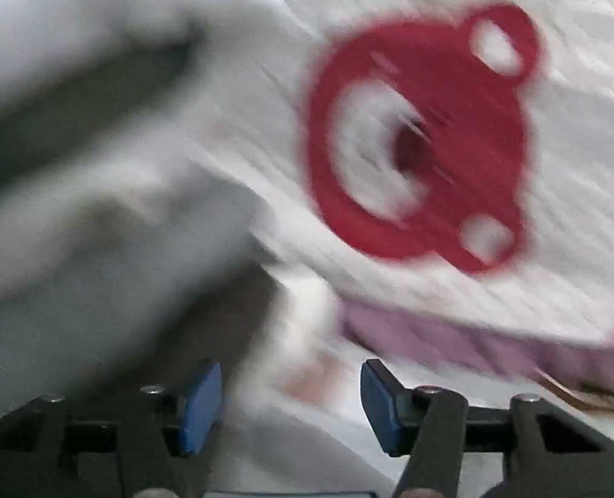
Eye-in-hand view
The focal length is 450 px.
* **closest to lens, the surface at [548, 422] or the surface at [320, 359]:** surface at [548, 422]
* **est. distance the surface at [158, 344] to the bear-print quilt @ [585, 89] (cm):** 36
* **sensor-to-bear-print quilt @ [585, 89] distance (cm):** 30
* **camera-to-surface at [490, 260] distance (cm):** 38
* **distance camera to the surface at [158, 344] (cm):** 21
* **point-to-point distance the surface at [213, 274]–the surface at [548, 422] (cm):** 20
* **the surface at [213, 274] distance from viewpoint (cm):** 25
